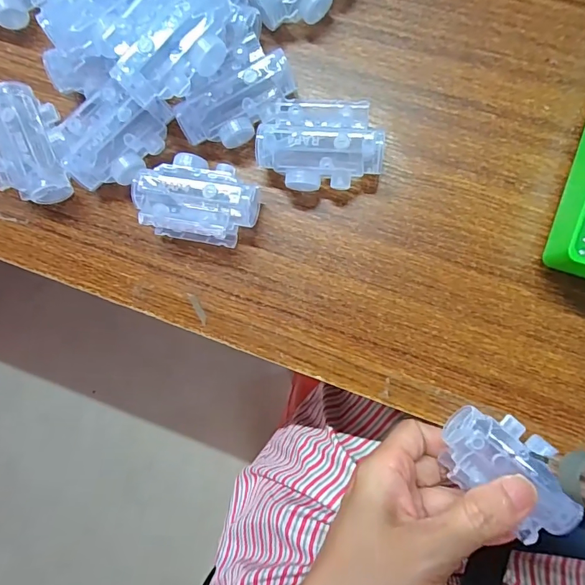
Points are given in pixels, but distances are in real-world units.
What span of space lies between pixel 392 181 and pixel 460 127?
48 millimetres

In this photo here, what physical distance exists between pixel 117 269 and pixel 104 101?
0.317 feet

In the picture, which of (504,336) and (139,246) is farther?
(139,246)

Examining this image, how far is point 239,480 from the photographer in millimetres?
399

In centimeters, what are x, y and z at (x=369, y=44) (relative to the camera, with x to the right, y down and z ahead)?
(4.6, -14.8, 25.3)

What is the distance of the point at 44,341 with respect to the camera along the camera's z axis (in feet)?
3.202

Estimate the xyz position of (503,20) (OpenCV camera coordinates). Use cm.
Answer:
(12.2, -15.7, 24.5)

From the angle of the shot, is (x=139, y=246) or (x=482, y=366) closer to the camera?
(x=482, y=366)

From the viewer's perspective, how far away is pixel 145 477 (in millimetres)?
986

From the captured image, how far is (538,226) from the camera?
23.9 centimetres

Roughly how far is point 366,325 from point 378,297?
1.7cm

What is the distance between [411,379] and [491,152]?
13.8 centimetres

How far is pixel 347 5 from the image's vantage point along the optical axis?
256mm

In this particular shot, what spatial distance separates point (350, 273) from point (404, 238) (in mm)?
37

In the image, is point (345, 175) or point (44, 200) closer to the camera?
point (345, 175)

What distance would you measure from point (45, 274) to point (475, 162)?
268 mm

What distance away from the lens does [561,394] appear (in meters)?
0.233

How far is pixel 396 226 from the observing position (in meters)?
0.248

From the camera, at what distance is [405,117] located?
0.819 feet

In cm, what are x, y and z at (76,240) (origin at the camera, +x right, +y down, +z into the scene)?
(-13.5, -3.3, 26.6)

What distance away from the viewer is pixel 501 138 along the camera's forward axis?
24.3 centimetres
